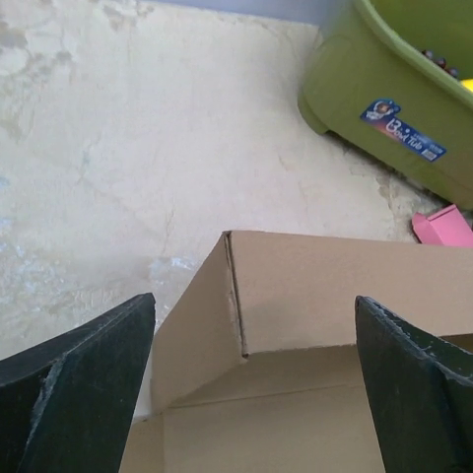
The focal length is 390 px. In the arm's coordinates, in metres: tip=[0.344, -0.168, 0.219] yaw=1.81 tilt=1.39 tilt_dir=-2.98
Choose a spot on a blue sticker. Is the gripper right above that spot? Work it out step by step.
Blue sticker: at (380, 113)
Going straight down, the gripper lands at: (225, 327)
Gap right in the image ≈ 0.201 m
Gap up in the image ≈ 0.311 m
Image right, in the arm's axes = (cos(yaw), sin(yaw)) = (cos(1.81), sin(1.81)) = (-0.237, 0.972)
Image up, in the arm's axes = (-sin(yaw), cos(yaw)) = (-0.972, -0.237)
Move = gap right · image right + gap up · image up = 0.201 · (-0.237, 0.972) + 0.311 · (-0.972, -0.237) = (-0.350, 0.122) m
Target = tip + move = (0.344, -0.168) + (-0.350, 0.122) = (-0.006, -0.046) m
Distance to move = √((-0.350)² + 0.122²) = 0.371 m
Lined up (within 0.02 m)? 0.371 ≥ 0.02, so no
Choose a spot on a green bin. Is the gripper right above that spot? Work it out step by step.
Green bin: at (439, 135)
Going straight down, the gripper lands at: (225, 327)
Gap right in the image ≈ 0.273 m
Gap up in the image ≈ 0.289 m
Image right, in the arm's axes = (cos(yaw), sin(yaw)) = (cos(1.81), sin(1.81)) = (-0.237, 0.972)
Image up, in the arm's axes = (-sin(yaw), cos(yaw)) = (-0.972, -0.237)
Move = gap right · image right + gap up · image up = 0.273 · (-0.237, 0.972) + 0.289 · (-0.972, -0.237) = (-0.346, 0.197) m
Target = tip + move = (0.344, -0.168) + (-0.346, 0.197) = (-0.002, 0.029) m
Distance to move = √((-0.346)² + 0.197²) = 0.398 m
Lined up (within 0.02 m)? 0.398 ≥ 0.02, so no
